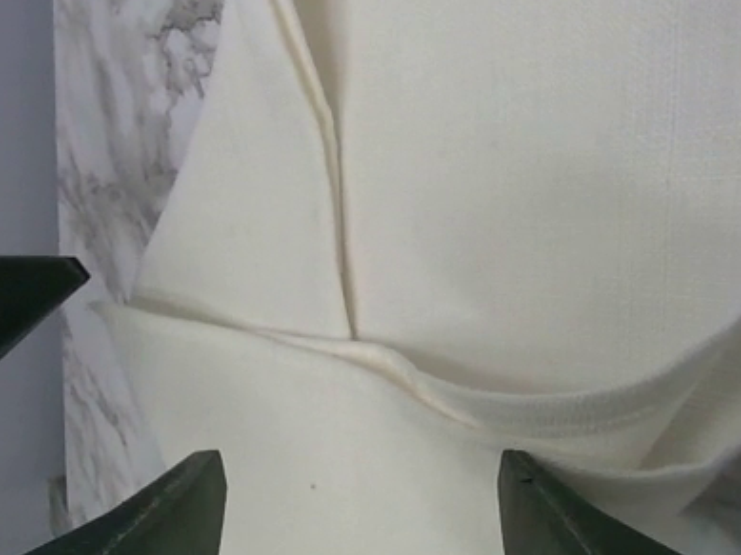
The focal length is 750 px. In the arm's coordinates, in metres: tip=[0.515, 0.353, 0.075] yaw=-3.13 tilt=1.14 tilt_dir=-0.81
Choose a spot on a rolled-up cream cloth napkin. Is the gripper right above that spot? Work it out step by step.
Rolled-up cream cloth napkin: at (501, 197)
Spot straight below the gripper: (531, 434)
Offset right in the picture ≈ -0.009 m
Offset up in the picture ≈ 0.055 m
Picture right, in the arm's axes = (cos(yaw), sin(yaw)) = (cos(-3.13), sin(-3.13)) = (-1.000, -0.012)
Picture up, in the arm's axes = (-sin(yaw), cos(yaw)) = (0.012, -1.000)
Move = offset right × picture right + offset up × picture up = -0.009 × (-1.000, -0.012) + 0.055 × (0.012, -1.000) = (0.010, -0.055) m
New position = tip + move = (0.515, 0.353) + (0.010, -0.055) = (0.525, 0.298) m
Length of the move = √(0.010² + (-0.055)²) = 0.056 m
Lined up (within 0.02 m)? 0.056 ≥ 0.02, so no
